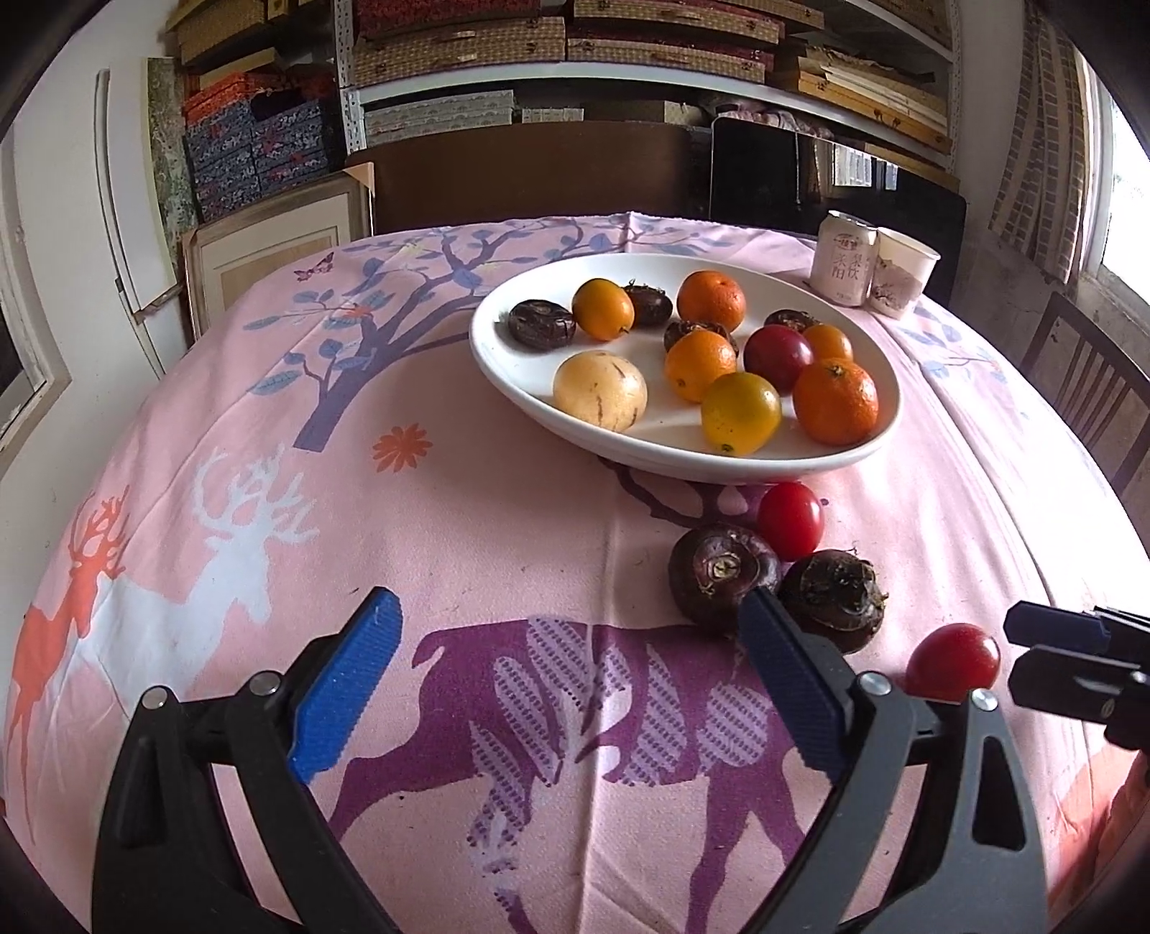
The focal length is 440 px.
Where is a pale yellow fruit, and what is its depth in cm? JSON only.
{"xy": [601, 387], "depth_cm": 18.1}
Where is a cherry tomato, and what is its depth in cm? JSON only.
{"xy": [788, 510], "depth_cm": 15.5}
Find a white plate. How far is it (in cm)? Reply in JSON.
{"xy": [681, 455], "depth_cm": 15.1}
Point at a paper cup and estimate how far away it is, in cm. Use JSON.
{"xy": [904, 267], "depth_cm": 30.2}
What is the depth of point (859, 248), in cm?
31.2
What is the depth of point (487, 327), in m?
0.244
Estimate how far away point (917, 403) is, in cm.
24.3
